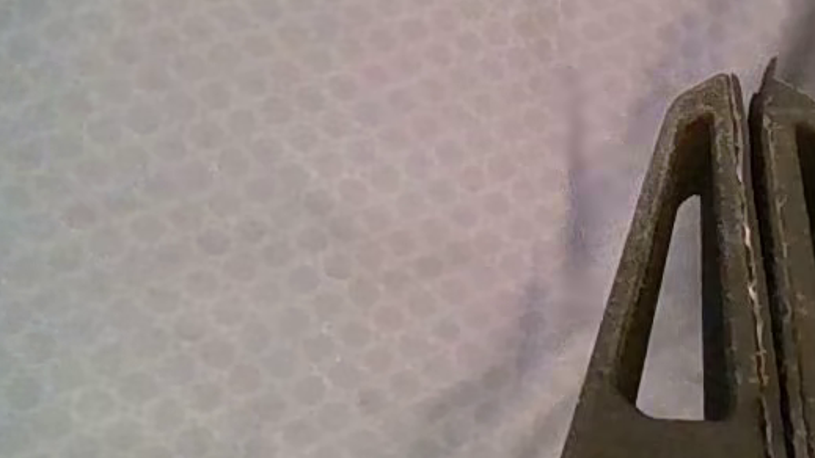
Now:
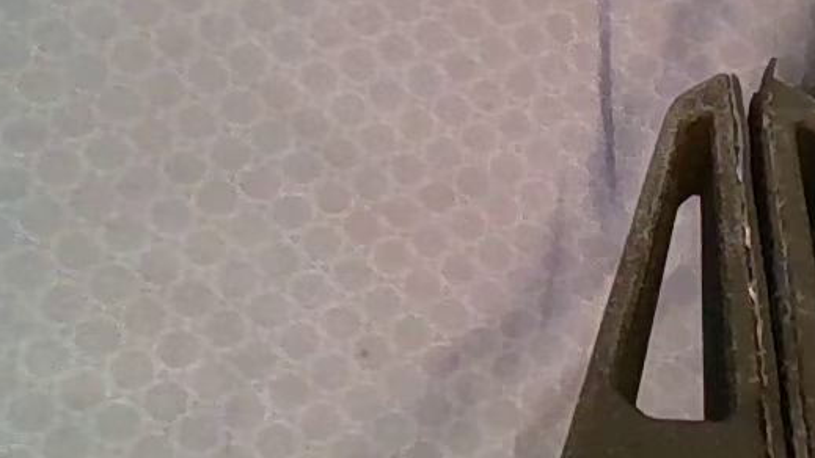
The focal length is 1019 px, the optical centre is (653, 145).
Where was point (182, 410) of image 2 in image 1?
[208, 450]
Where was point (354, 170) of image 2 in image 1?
[357, 244]
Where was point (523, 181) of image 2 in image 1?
[502, 252]
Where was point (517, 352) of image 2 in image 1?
[495, 401]
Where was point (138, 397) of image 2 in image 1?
[171, 439]
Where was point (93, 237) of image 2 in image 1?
[135, 302]
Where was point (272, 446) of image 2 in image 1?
out of view
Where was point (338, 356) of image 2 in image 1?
[341, 405]
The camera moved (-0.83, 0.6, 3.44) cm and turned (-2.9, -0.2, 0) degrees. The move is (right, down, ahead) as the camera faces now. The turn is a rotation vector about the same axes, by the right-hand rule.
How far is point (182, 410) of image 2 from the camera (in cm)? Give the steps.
In image 1: (208, 450)
Lens distortion: small
Without the rotation = (208, 450) rotated by (2.9, 0.2, 0) degrees = (218, 394)
Parallax in x = 218 - 182 = 36 px
Pixels from centre = 218 - 653 = -435 px
Depth = (focal length * move right - pixels from centre * move ahead) / parallax = (1019 * (-0.83) - (-435) * 3.44) / 36 = (-845.77 - (-1496.4)) / 36 = 650.63 / 36 = 18.1 cm
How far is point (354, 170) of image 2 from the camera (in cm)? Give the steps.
In image 1: (357, 244)
Lens distortion: small
Without the rotation = (357, 244) rotated by (2.9, 0.2, 0) degrees = (362, 192)
Parallax in y = 192 - 170 = 22 px
Pixels from centre = 192 - 145 = 47 px
Depth = (focal length * move down - pixels from centre * move ahead) / parallax = (1019 * 0.6 - 47 * 3.44) / 22 = (611.4 - 161.68) / 22 = 449.72 / 22 = 20.4 cm
